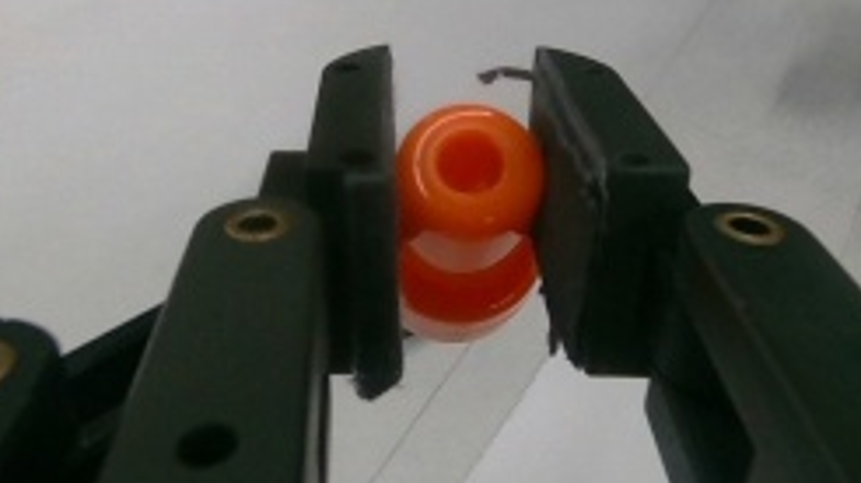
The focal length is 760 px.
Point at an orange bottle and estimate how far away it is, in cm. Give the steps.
Pixel: (467, 166)
Endpoints: (469, 106), (469, 337)
Size in the image = 337 - 106 = 231 px
Real size ≈ 3.3 cm
Distance from the camera = focal length × real size / size in the image = 760 × 3.3 / 231 = 10.9 cm
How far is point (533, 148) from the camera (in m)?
0.10
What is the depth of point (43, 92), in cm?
28.7
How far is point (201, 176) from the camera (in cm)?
26.8
